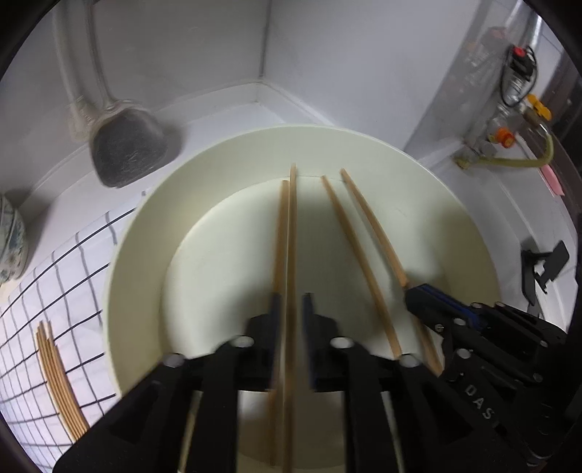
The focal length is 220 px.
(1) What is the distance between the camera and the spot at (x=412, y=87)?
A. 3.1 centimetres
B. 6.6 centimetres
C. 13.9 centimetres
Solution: C
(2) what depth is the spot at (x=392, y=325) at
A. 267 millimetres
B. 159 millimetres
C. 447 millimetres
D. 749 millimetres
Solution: B
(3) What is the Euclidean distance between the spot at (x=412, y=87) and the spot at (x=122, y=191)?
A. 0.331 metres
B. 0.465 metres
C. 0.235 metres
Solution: A
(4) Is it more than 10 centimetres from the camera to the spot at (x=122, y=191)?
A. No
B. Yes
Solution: B
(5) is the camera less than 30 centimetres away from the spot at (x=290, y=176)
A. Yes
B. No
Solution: A
